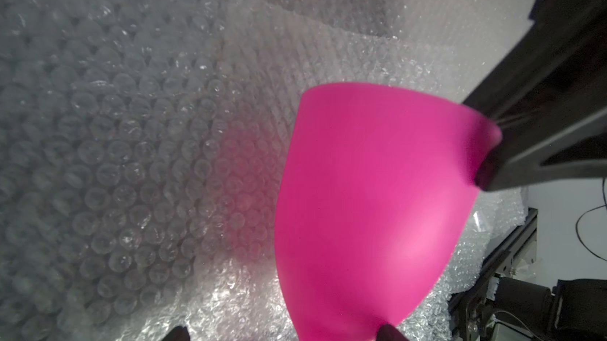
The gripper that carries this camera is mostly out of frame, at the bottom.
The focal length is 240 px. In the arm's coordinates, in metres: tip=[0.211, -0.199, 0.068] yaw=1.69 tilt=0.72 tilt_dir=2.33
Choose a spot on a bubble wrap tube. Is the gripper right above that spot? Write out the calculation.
Bubble wrap tube: at (117, 97)
Going straight down, the gripper lands at: (224, 283)
Error right in the picture ≈ -0.048 m
Error up in the picture ≈ 0.091 m
Picture right, in the arm's axes = (cos(yaw), sin(yaw)) = (cos(1.69), sin(1.69)) = (-0.119, 0.993)
Picture up, in the arm's axes = (-sin(yaw), cos(yaw)) = (-0.993, -0.119)
Move = error right × picture right + error up × picture up = -0.048 × (-0.119, 0.993) + 0.091 × (-0.993, -0.119) = (-0.085, -0.058) m
New position = tip + move = (0.211, -0.199) + (-0.085, -0.058) = (0.126, -0.257) m
Distance to move = √((-0.085)² + (-0.058)²) = 0.103 m
Lined up (within 0.02 m)? 0.103 ≥ 0.02, so no
